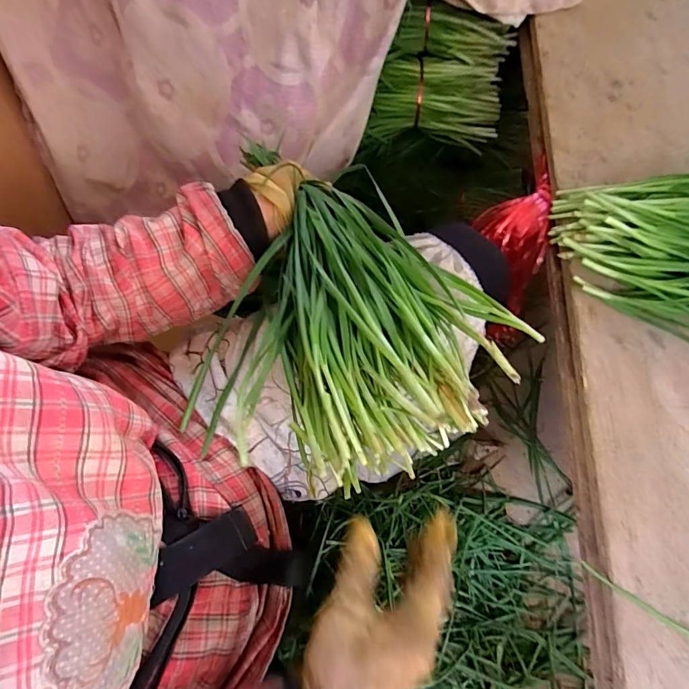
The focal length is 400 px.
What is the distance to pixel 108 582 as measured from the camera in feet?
0.653

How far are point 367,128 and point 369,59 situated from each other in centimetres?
10.1

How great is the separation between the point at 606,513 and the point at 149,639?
35.0cm

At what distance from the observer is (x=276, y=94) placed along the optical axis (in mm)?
539

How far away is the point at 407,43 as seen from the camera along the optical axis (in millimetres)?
582

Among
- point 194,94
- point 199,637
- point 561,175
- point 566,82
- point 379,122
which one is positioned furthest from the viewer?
point 379,122

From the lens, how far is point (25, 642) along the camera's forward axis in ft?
0.544

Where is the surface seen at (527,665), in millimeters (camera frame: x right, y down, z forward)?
(279, 492, 583)

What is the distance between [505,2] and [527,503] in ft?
2.281

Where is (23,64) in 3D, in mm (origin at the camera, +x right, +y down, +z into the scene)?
(-414, -356, 534)

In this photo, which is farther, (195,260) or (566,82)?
(566,82)

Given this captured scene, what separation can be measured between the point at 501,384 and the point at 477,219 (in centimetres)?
37.7

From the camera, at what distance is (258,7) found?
500 millimetres

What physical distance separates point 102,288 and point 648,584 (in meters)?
0.472

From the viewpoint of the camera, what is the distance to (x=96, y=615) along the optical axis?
18.8 cm

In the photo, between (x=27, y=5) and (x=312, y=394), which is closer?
(x=312, y=394)

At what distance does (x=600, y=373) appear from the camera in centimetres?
35.8

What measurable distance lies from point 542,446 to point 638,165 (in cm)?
45.2

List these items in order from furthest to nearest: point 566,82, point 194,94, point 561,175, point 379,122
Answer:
1. point 379,122
2. point 194,94
3. point 566,82
4. point 561,175

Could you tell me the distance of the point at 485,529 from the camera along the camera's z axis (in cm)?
63.5

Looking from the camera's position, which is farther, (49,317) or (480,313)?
(480,313)

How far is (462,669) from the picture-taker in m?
0.525

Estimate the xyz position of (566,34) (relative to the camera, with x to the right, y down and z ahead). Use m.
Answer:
(0.261, -0.362, 0.516)
